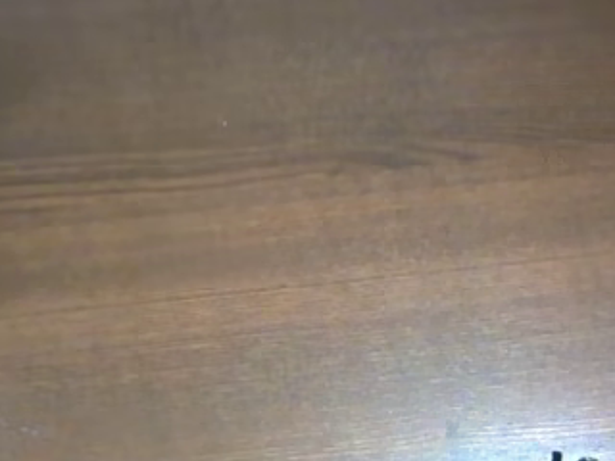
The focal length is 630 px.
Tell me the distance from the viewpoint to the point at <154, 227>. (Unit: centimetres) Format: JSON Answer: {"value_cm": 40.6}
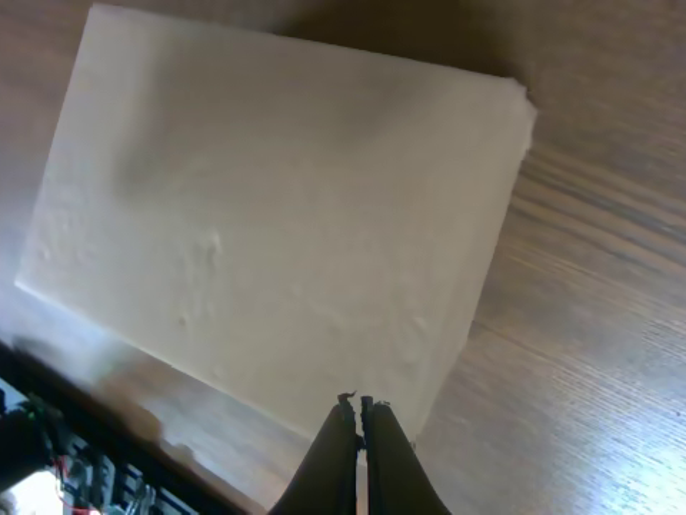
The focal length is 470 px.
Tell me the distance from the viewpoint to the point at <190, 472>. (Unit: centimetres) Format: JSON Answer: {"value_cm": 41.5}
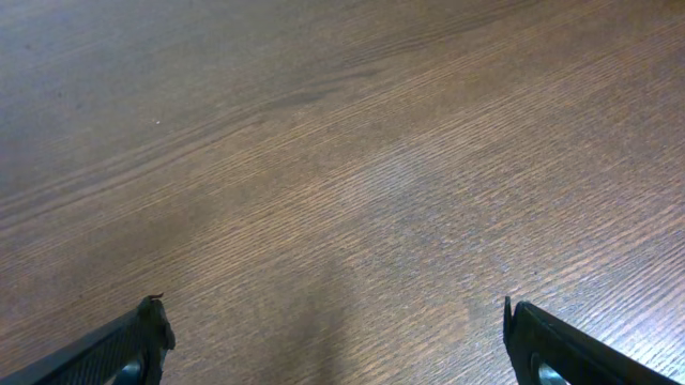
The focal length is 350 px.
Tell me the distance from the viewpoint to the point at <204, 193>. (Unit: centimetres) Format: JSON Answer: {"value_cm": 22.8}
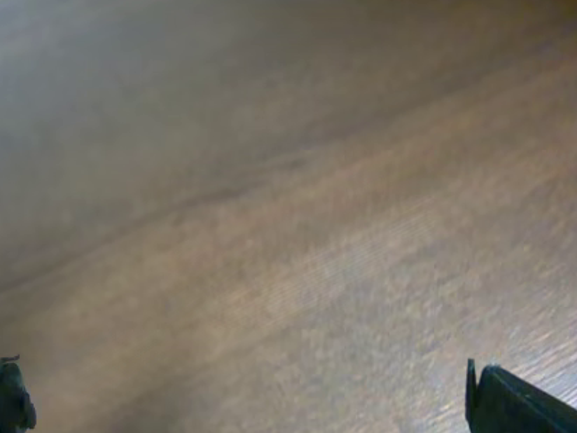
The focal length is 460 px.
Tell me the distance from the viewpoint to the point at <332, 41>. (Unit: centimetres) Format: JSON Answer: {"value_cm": 41.7}
